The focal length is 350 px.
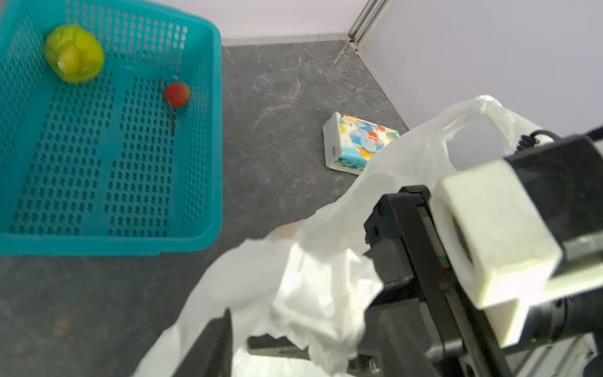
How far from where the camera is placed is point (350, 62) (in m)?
0.827

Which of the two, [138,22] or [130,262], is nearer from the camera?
[130,262]

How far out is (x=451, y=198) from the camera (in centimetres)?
10.7

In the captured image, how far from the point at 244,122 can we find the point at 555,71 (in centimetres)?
55.9

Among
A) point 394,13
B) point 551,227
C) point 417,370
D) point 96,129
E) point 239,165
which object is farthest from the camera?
point 394,13

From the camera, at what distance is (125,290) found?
1.417 feet

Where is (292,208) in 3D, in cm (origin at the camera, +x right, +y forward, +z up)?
(-1.4, 57.7, -2.6)

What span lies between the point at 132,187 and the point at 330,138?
13.29 inches

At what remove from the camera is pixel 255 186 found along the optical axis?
1.853 feet

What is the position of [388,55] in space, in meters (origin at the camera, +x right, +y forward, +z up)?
(0.219, 0.855, 0.312)

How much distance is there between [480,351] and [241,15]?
67.3cm

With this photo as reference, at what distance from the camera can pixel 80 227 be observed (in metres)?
0.434

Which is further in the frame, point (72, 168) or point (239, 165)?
point (239, 165)

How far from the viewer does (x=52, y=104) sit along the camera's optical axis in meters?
0.478

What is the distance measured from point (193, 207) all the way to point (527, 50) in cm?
64.3

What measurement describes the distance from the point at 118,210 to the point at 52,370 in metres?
0.166

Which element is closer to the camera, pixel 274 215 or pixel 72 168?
pixel 72 168

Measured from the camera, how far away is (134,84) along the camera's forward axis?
1.791 ft

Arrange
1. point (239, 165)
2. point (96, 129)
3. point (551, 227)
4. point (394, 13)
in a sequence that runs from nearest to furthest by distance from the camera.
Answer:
point (551, 227) < point (96, 129) < point (239, 165) < point (394, 13)

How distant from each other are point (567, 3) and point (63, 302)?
0.839 meters

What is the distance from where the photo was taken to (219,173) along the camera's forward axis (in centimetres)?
42.6

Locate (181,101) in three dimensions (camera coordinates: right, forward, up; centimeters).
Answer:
(-18.9, 54.2, 13.0)

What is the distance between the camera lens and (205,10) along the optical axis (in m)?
0.617
